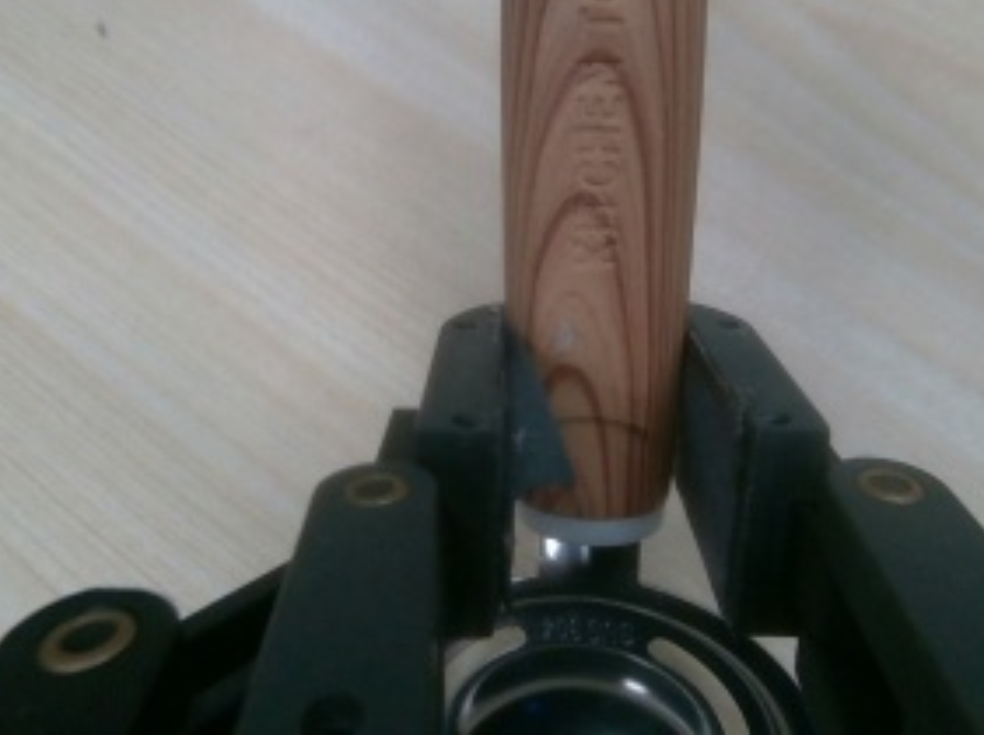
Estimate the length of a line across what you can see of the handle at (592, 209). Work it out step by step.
Real span ≈ 2.2 cm
Edges: (506, 209), (691, 209)
Apparent span = 691 - 506 = 185 px
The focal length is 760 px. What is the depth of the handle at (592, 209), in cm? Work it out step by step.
Depth = focal length * real span / apparent span = 760 * 2.2 / 185 = 9.0 cm
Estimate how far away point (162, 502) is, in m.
0.155
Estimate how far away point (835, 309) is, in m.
0.155
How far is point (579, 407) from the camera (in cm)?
9.2
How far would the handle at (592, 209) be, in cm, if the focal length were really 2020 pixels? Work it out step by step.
Depth = focal length * real span / apparent span = 2020 * 2.2 / 185 = 24.0 cm
